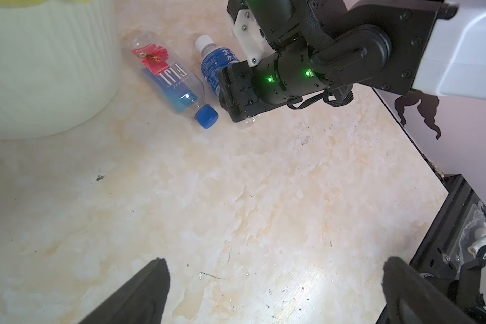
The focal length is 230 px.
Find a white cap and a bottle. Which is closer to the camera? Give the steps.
White cap: at (205, 41), depth ≈ 43.0 cm
Bottle: at (175, 82), depth ≈ 33.2 cm
Compare the depths: 33.2 < 43.0
Closer: bottle
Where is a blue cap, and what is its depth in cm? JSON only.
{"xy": [207, 115], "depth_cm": 34.7}
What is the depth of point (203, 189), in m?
0.35
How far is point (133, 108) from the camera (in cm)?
34.9
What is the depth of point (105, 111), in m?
0.33
